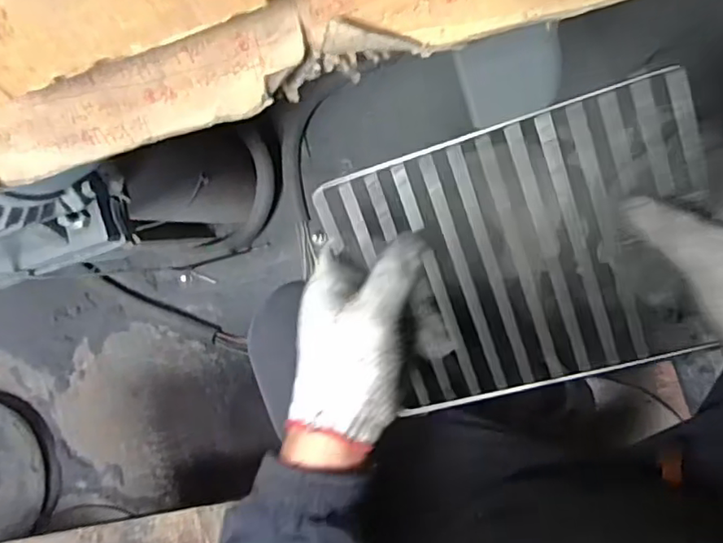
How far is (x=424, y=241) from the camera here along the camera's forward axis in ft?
1.35

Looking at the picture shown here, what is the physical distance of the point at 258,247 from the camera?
103.7 centimetres

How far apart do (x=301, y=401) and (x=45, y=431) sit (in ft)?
3.19

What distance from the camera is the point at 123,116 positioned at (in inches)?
11.42

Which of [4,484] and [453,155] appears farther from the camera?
[4,484]

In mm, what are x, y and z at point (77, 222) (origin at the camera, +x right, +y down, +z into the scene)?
(-244, -43, 528)

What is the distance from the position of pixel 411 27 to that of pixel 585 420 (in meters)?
0.69

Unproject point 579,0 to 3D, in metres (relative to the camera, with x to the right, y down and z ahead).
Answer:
(0.096, -0.119, 0.248)

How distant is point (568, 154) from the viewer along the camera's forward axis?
371mm

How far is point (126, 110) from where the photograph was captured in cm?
28.7

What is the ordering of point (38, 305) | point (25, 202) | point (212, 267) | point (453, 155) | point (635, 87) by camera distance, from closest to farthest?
point (635, 87) < point (453, 155) < point (25, 202) < point (212, 267) < point (38, 305)

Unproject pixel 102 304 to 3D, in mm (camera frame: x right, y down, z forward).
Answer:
(-476, 59, 1132)

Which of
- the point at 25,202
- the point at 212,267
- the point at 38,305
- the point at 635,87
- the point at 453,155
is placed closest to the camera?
the point at 635,87

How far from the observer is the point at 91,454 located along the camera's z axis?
3.852 feet

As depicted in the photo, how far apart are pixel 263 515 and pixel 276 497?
14mm

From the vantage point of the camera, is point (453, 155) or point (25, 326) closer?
point (453, 155)

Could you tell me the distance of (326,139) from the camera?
1.01 metres

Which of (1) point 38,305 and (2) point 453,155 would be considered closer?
(2) point 453,155

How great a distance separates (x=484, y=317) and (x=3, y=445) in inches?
43.03

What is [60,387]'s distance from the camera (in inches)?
46.52

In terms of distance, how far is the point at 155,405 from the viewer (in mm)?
1123

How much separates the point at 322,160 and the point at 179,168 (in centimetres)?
32.0

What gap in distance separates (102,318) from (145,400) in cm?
17.1
